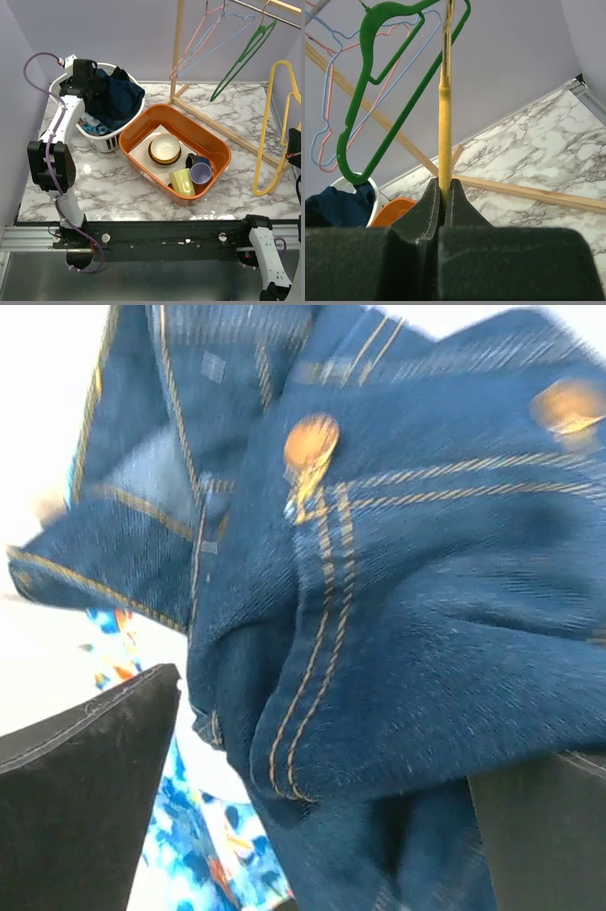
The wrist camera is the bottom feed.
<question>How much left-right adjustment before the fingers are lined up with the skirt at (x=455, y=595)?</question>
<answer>right 3.2 centimetres</answer>
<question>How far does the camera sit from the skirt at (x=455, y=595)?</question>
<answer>~10.3 centimetres</answer>
